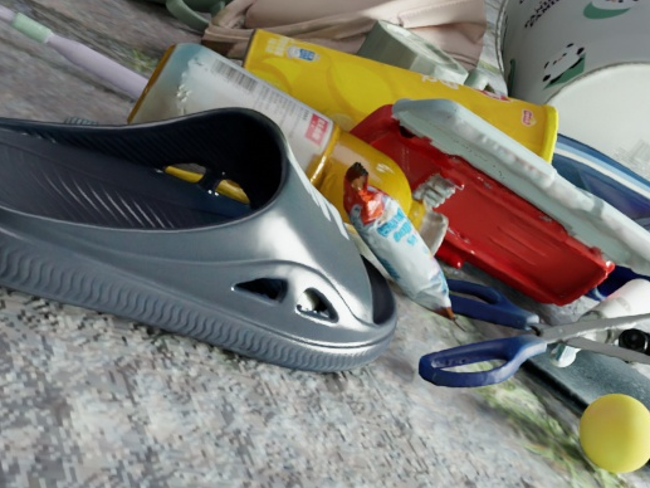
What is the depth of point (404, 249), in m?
0.598
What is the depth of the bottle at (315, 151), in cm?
66.3
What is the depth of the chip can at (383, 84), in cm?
78.0
